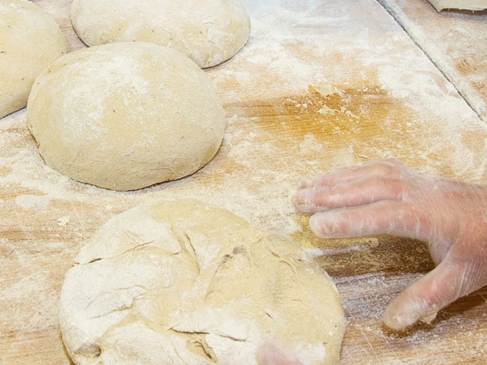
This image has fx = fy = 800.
The distance from the camera to the raw bread dough @ (188, 310) comes out to 62 cm.
The clear plastic glove @ (436, 220) lies at roughly 65 cm from the camera.
